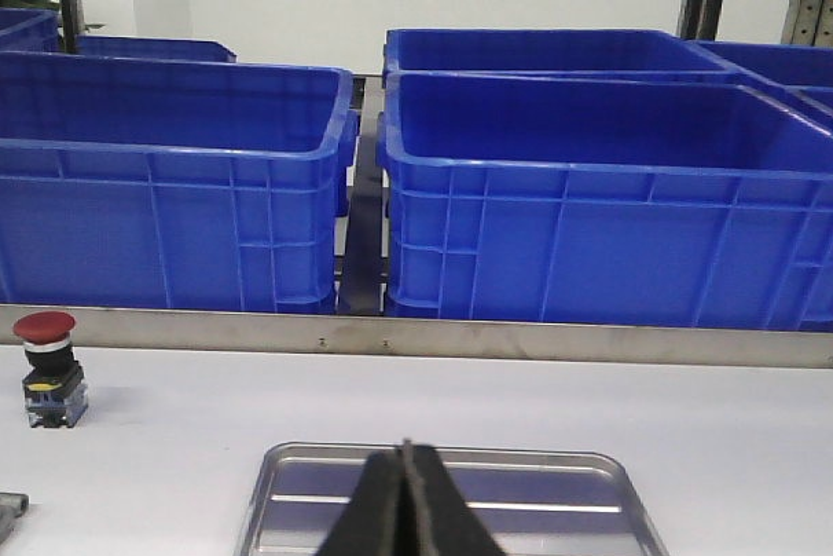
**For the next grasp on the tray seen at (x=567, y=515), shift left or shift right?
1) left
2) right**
2

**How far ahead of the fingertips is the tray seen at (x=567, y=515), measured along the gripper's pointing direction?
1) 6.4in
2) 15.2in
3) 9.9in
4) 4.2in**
3

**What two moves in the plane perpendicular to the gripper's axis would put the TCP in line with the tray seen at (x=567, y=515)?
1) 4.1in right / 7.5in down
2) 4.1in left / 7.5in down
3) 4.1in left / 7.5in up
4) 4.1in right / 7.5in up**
1

